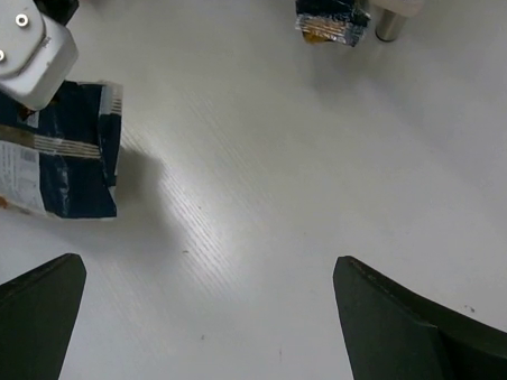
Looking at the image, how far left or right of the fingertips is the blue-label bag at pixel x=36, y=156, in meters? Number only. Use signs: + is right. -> -0.146
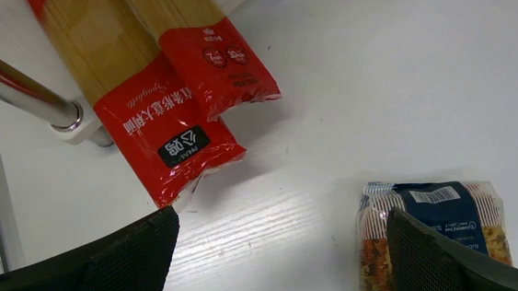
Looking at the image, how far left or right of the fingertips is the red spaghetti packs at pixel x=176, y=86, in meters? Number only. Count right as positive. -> -0.093
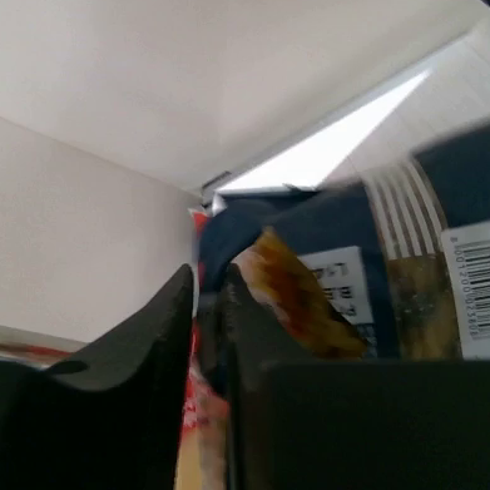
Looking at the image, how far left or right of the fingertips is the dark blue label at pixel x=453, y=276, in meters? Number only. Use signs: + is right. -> +0.063
